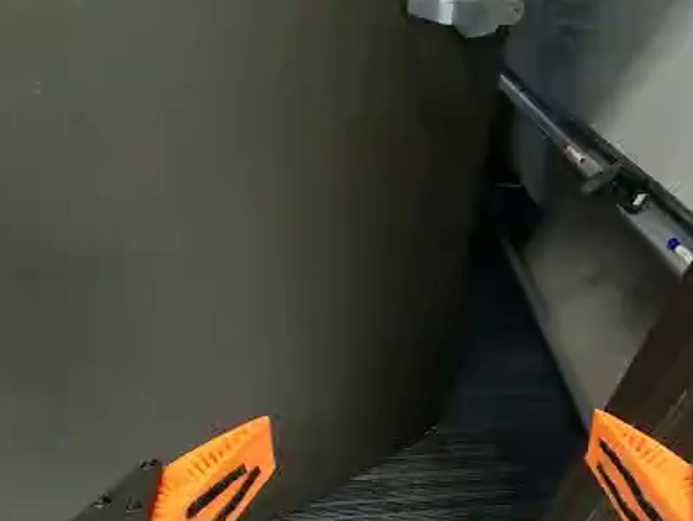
### Determine the distance from the door at pixel (196, 205) to the spot at pixel (381, 397). I need it in centimetres.
60.5 centimetres

### The door at pixel (196, 205) is how far from the camera, in centimetres?
57.9 centimetres

### Give me the depth of the spot at pixel (315, 22). I need it in centimetres.
53.6 centimetres

### How far is the spot at pixel (61, 290) from me, looking through this camera, in centimetres?
56.8 centimetres

### What's the depth to the spot at pixel (381, 397), in centimetres?
96.8 centimetres

### Which is nearer to us in this shot, the spot at pixel (624, 86) or the spot at pixel (686, 123)?
The spot at pixel (686, 123)

